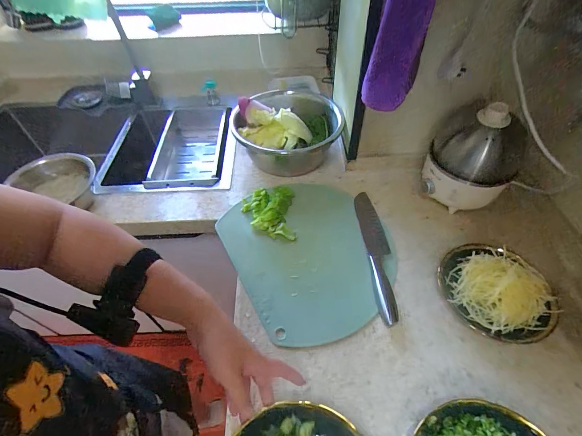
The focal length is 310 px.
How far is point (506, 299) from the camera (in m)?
0.46
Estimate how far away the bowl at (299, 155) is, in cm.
70.4
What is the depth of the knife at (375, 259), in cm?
56.8
